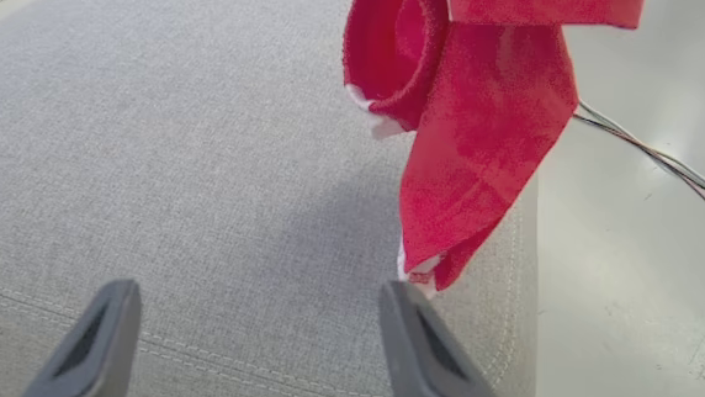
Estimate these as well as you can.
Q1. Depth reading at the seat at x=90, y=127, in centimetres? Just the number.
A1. 37.9

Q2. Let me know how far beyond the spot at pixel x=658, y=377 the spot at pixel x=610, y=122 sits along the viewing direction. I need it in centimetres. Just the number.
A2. 53.5

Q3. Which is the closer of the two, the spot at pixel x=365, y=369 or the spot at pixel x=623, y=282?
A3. spot at pixel x=365, y=369

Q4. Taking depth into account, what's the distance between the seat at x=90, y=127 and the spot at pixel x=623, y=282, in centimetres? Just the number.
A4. 76.7

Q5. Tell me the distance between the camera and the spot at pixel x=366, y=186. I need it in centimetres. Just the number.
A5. 37.4

